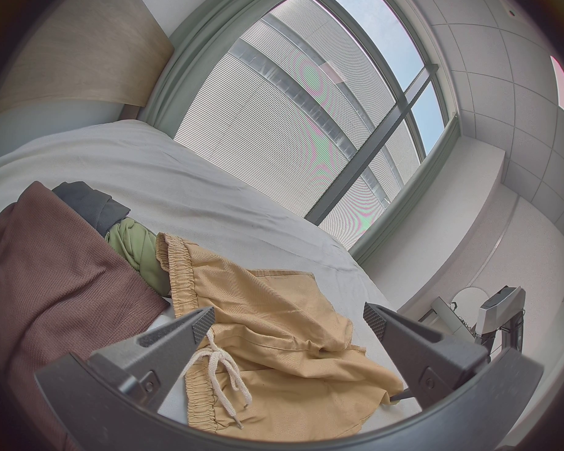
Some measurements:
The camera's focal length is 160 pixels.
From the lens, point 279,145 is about 116 centimetres away.
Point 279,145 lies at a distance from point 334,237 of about 104 centimetres.
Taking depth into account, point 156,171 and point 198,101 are 78 centimetres apart.
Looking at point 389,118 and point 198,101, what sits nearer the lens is point 198,101.
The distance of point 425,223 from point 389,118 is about 133 centimetres.
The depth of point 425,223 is 158 centimetres.
